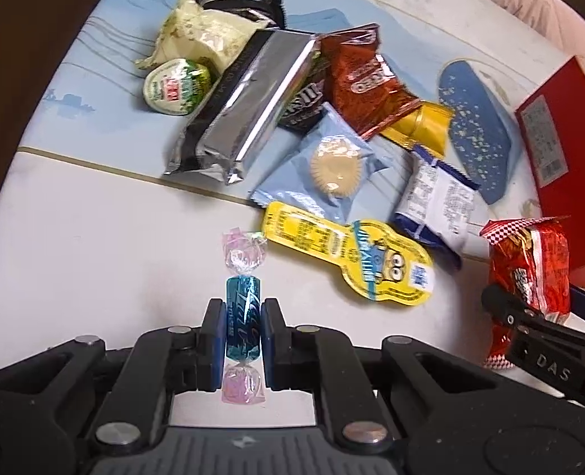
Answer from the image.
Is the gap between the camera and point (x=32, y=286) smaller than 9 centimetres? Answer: No
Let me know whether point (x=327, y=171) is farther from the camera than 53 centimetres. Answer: No
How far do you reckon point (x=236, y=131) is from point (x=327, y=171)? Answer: Somewhere around 6.4 centimetres.
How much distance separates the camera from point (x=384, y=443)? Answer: The camera is 6.1 centimetres from point (x=384, y=443).
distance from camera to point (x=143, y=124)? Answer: I'd estimate 24.6 centimetres.
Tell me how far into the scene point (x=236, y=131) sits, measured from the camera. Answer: Roughly 22.4 centimetres from the viewpoint.
